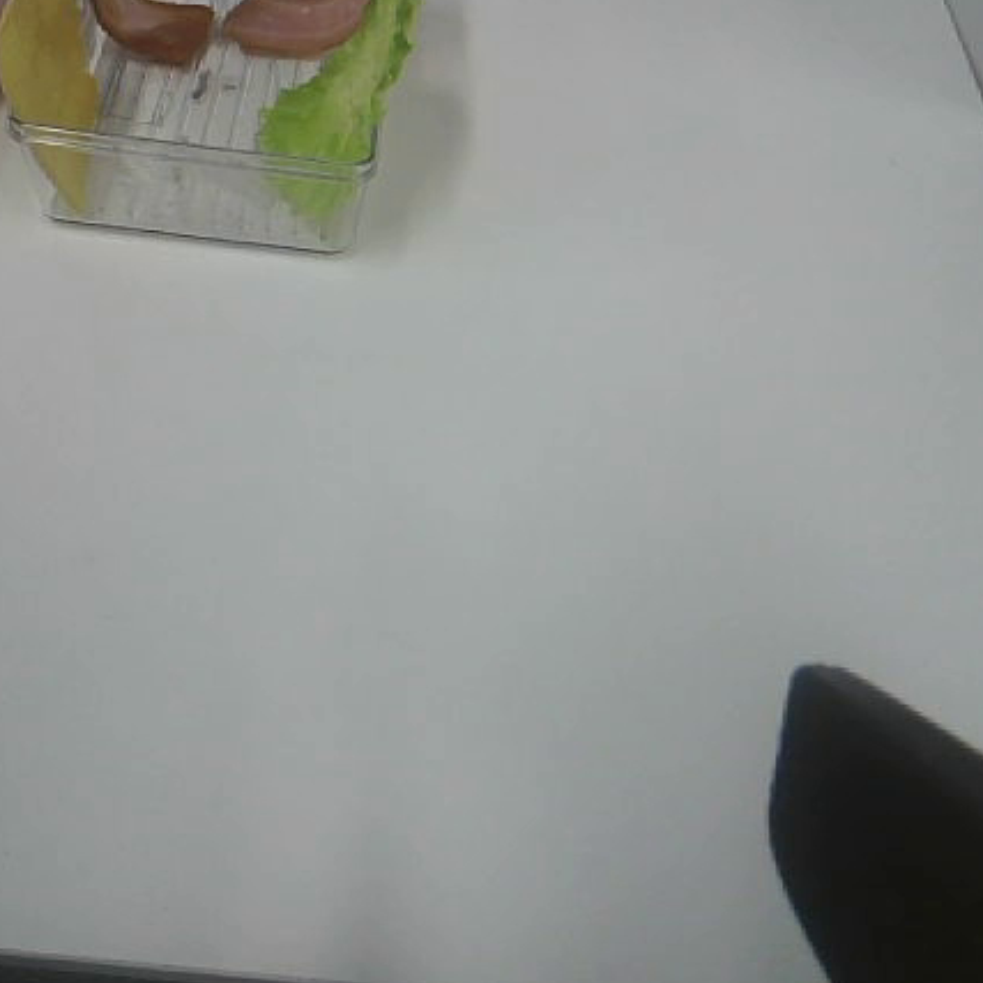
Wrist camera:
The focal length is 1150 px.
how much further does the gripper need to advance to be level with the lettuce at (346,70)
Roughly 357 mm

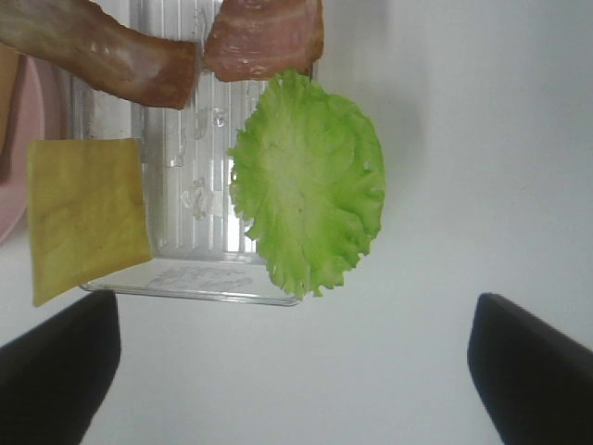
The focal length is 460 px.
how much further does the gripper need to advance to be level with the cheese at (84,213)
Roughly 136 mm

